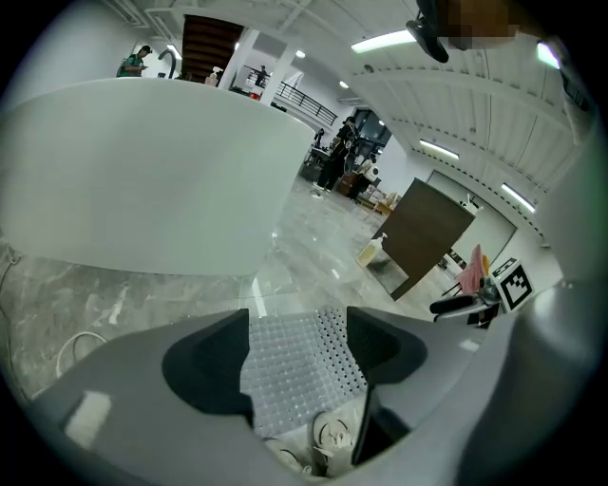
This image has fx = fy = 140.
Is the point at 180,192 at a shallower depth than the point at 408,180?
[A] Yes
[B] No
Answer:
A
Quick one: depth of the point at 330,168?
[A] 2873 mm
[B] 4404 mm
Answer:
A
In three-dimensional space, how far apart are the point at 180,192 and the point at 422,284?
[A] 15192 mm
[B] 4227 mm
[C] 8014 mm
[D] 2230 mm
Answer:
D
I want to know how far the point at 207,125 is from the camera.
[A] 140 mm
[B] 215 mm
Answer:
B
